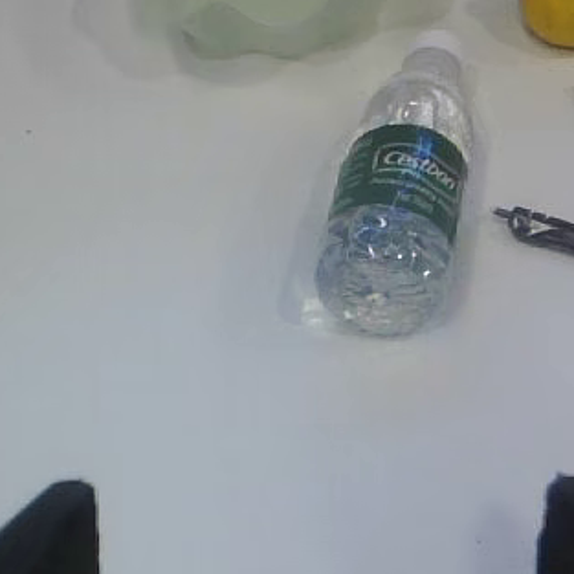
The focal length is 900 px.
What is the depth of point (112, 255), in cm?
46.8
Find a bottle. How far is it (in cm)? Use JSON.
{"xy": [382, 272], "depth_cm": 38.4}
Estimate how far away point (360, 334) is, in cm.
41.8
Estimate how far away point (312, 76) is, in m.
0.54
